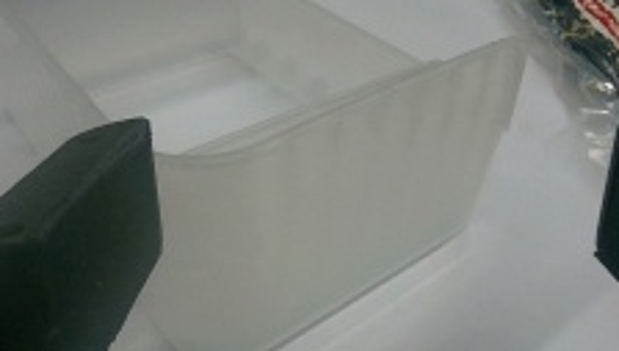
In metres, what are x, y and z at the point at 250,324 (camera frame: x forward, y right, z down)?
(0.178, -0.017, 0.044)

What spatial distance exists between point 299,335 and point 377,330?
0.087 ft

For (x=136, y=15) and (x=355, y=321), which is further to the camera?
(x=136, y=15)

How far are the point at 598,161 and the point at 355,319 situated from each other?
0.508 ft

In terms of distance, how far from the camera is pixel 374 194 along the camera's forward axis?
0.575 feet

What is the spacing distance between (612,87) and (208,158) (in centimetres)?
26.4

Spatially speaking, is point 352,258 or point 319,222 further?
point 352,258

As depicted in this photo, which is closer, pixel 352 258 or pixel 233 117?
pixel 352 258

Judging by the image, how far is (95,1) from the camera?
0.961ft

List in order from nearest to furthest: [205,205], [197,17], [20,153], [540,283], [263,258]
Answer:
[205,205] < [263,258] < [540,283] < [20,153] < [197,17]

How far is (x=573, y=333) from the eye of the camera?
0.20 metres

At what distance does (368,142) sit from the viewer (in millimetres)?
157

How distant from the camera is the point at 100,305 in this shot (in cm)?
8.3

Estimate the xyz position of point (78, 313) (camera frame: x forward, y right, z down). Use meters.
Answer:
(0.077, -0.029, 0.017)

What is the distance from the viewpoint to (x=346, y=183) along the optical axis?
0.16 m

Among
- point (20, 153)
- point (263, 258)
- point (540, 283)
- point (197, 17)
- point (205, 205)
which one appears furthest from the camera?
point (197, 17)

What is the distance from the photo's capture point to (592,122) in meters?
0.31

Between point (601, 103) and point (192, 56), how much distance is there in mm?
227

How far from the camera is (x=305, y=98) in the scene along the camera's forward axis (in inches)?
12.25

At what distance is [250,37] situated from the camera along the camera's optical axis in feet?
1.11

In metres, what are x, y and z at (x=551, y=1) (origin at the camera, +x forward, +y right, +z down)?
(0.397, 0.164, -0.118)

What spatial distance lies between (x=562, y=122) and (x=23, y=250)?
0.29m
